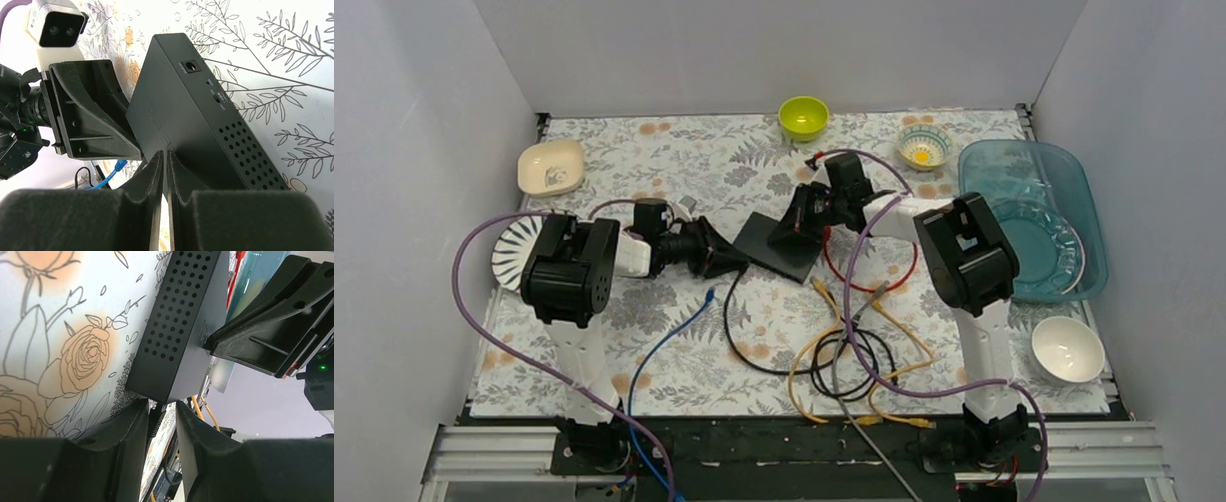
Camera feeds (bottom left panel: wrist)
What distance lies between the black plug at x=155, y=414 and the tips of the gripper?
Around 0.010m to the black plug at x=155, y=414.
